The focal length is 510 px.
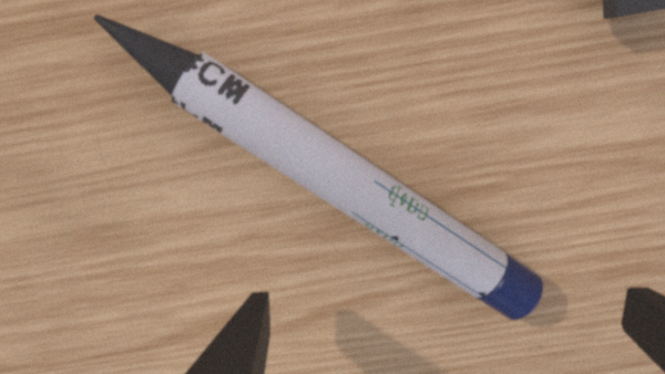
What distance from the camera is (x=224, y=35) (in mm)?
116

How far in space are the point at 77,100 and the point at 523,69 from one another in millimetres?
104

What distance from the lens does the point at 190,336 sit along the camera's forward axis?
13.5cm

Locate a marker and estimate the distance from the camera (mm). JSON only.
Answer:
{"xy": [333, 172], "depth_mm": 111}

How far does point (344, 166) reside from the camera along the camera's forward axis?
0.366 ft

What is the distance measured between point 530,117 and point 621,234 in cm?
3.9

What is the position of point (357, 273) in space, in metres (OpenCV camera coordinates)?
(0.006, 0.022, 0.131)

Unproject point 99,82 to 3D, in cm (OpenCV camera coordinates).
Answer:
(-5.4, -2.4, 11.8)

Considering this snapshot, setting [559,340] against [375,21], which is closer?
[375,21]

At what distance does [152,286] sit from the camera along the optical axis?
131mm

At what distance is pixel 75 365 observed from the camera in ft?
0.450

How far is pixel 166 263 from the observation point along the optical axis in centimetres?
13.0

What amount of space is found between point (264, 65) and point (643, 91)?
3.45 inches

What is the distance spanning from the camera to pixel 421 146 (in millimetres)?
123

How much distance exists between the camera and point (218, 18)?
4.53 inches

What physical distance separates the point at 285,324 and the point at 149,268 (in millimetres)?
38
